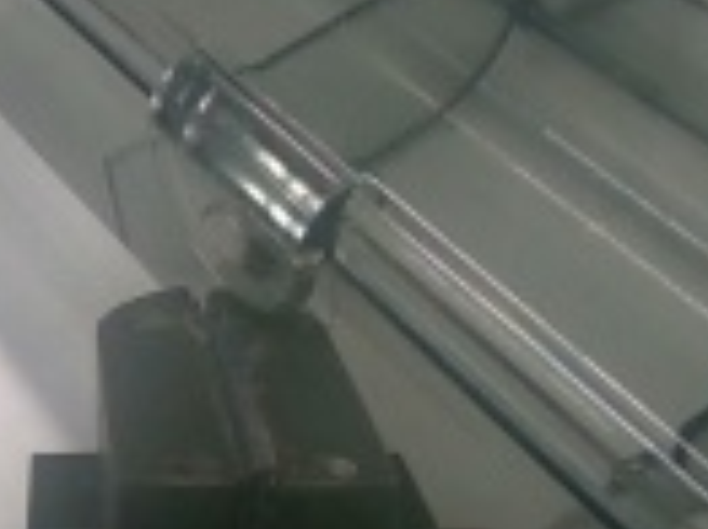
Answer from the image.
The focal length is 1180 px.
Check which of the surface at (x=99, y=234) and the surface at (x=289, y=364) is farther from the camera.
the surface at (x=99, y=234)

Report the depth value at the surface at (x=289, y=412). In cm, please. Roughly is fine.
approximately 9 centimetres

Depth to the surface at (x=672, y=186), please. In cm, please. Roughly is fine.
approximately 15 centimetres

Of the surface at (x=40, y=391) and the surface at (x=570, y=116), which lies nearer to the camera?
the surface at (x=40, y=391)

